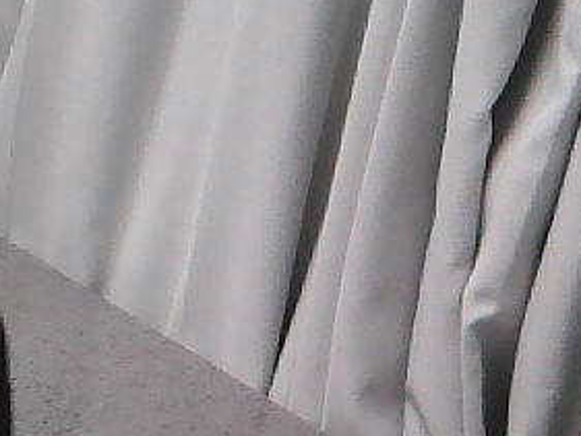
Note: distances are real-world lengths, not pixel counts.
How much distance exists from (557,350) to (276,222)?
236mm

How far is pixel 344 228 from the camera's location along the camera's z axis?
69.4 centimetres

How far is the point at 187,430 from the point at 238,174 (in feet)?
0.605

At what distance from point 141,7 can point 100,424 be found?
0.337 metres

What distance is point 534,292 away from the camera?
23.72 inches

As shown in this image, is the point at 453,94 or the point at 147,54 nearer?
the point at 453,94

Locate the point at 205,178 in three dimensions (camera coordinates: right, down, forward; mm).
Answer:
(-64, -30, 781)

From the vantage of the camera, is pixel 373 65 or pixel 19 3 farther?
pixel 19 3

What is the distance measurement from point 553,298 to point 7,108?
0.532m

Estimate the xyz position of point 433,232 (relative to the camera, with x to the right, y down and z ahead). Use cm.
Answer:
(9.1, 0.9, 64.4)

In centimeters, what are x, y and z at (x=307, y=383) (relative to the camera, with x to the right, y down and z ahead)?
(1.2, 11.5, 73.3)

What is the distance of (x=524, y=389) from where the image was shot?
2.003 feet

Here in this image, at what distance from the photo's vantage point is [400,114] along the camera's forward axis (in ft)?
2.122

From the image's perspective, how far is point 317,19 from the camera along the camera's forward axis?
2.332 ft

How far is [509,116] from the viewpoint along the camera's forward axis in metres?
0.607

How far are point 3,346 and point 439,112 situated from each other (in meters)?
0.558

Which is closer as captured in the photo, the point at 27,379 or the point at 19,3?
the point at 27,379

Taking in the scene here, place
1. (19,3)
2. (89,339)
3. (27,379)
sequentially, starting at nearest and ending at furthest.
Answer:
(27,379)
(89,339)
(19,3)

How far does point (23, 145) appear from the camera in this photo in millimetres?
902

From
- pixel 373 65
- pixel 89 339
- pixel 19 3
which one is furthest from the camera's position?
pixel 19 3

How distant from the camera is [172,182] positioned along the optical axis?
32.66 inches

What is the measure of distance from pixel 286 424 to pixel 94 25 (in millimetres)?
358

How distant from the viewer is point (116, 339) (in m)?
0.792
